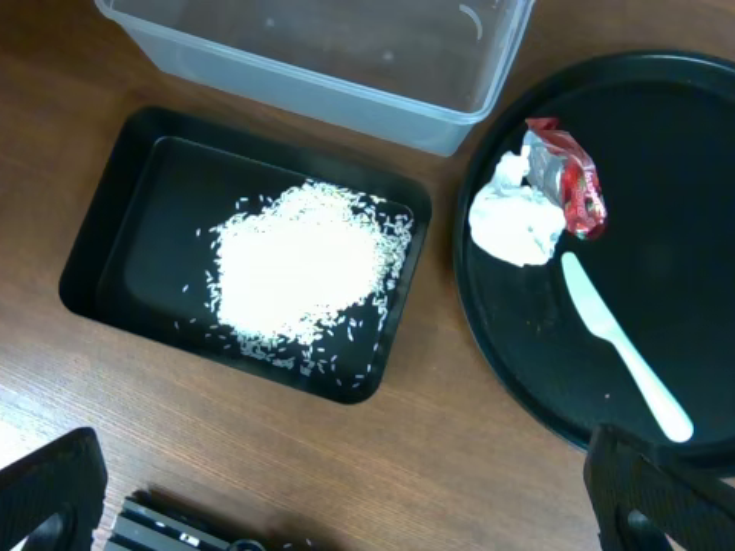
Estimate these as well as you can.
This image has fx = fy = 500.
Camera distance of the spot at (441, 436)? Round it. 41 cm
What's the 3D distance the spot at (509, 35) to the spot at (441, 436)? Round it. 31 cm
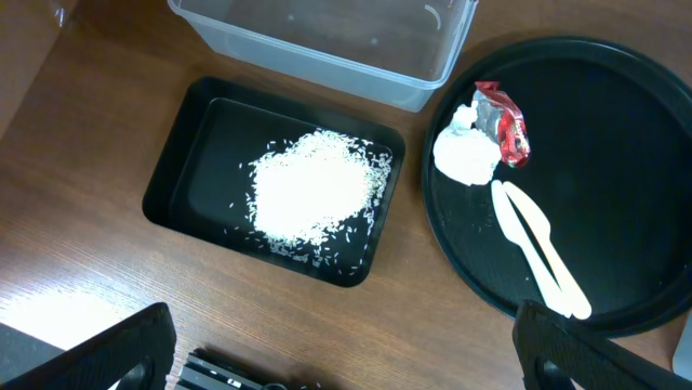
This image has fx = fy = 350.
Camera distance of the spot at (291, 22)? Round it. 47 cm
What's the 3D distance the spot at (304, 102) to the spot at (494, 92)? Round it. 23 cm
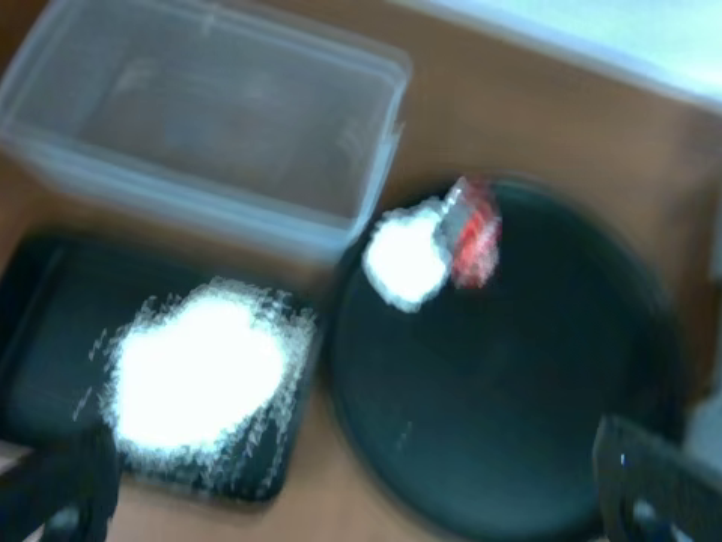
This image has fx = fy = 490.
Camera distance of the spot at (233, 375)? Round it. 43 cm
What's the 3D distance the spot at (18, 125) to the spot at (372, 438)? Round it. 40 cm
